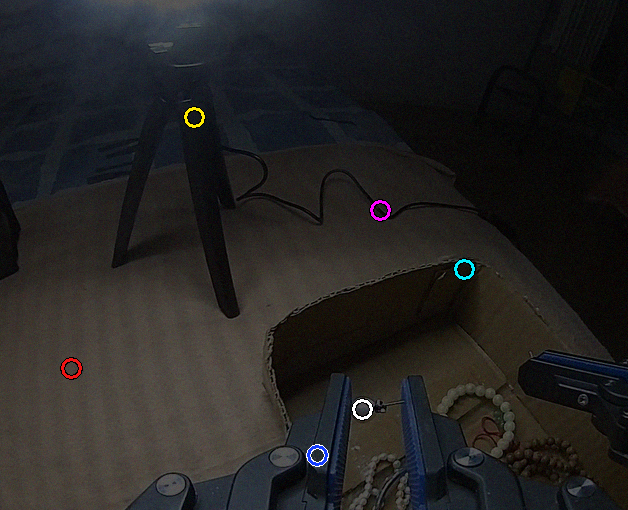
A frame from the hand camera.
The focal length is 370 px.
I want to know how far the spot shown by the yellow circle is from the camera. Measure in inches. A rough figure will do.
Somewhere near 9 inches.

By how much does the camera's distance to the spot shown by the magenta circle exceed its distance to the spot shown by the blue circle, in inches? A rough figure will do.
By about 12 inches.

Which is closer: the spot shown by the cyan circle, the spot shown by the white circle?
The spot shown by the white circle is closer.

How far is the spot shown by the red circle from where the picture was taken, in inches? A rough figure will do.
Its depth is about 8 inches.

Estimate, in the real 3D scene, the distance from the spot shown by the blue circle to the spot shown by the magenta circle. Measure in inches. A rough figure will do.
roughly 13 inches

